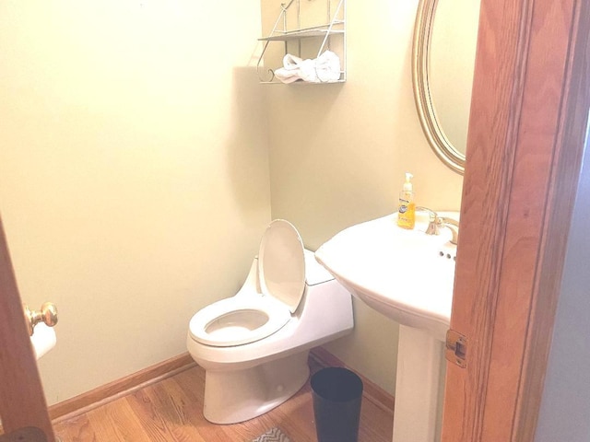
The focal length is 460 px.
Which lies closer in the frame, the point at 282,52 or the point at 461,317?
the point at 461,317

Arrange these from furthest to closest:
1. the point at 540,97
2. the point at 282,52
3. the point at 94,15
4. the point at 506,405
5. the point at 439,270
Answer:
the point at 282,52 > the point at 94,15 > the point at 439,270 > the point at 506,405 > the point at 540,97

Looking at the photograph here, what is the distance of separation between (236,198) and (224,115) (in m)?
0.39

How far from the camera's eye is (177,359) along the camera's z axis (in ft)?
7.16

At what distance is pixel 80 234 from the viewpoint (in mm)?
1809

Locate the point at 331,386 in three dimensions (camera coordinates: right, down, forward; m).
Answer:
(0.14, 0.63, 1.74)

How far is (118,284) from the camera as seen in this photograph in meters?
1.94

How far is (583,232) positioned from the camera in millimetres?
632

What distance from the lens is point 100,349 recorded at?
1.96 m

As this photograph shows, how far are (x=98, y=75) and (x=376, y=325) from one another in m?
1.45

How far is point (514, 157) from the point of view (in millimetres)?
556

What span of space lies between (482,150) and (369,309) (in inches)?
54.2

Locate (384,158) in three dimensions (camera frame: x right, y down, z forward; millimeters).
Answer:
(327, -227, 1676)

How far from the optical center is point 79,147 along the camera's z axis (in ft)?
5.70

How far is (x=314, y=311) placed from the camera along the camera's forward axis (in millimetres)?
1853

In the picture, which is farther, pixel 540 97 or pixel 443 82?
pixel 443 82

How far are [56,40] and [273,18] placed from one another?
0.87m

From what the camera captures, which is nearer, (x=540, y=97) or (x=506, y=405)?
(x=540, y=97)

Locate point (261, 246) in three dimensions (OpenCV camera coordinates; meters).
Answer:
(-0.15, 0.12, 2.10)

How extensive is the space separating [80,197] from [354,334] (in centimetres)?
125

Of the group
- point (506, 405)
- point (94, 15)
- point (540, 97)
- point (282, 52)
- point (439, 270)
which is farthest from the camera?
point (282, 52)

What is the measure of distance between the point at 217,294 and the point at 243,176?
23.1 inches

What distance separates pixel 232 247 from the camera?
224 cm
